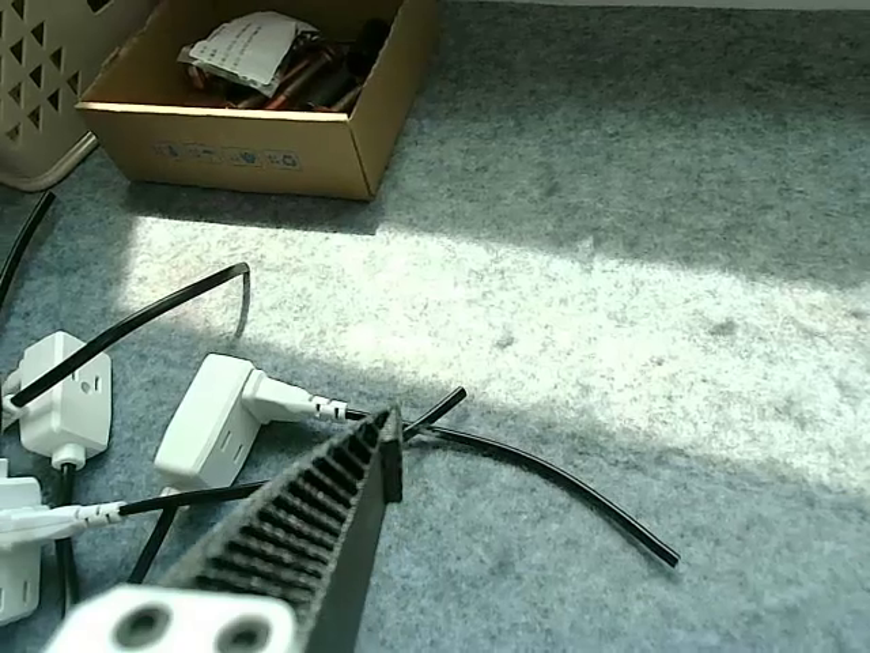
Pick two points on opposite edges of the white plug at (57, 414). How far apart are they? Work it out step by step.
Physical span ≈ 5.6 cm
Opposite edges: (57, 332), (57, 468)
Span in the image = 468 − 332 = 136 px
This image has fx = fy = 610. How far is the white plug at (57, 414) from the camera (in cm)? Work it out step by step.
Depth = focal length × physical span / span in the image = 610 × 5.6 / 136 = 25.1 cm
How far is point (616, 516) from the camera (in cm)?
20.4
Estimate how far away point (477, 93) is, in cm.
34.7
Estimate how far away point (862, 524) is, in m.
0.196
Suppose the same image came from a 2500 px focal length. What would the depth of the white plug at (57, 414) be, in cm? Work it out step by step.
Depth = focal length × physical span / span in the image = 2500 × 5.6 / 136 = 102.9 cm
